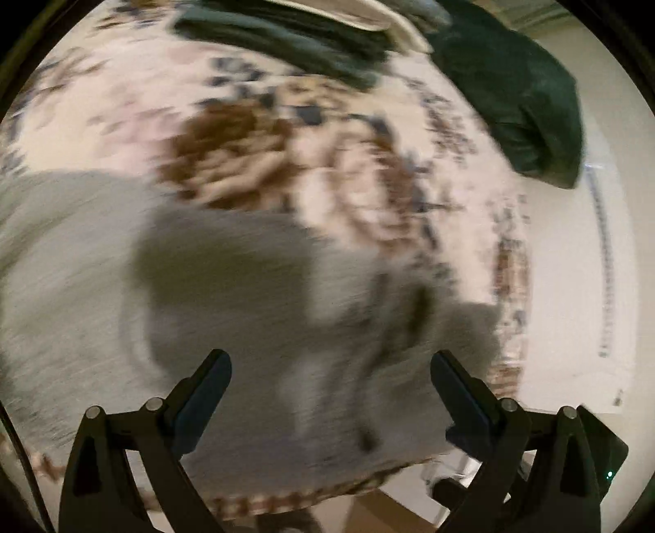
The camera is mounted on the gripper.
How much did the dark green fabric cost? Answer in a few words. Can't tell from the photo.
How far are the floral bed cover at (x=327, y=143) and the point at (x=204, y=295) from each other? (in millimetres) 204
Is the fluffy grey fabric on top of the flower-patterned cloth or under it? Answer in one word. On
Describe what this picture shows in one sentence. Two black gripper arms reach toward a fluffy grey piece of fabric lying on a floral cover, with dark green and other folded cloths at the far side.
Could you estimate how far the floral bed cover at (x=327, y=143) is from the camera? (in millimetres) 257
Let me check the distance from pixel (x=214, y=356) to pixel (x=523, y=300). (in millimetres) 836
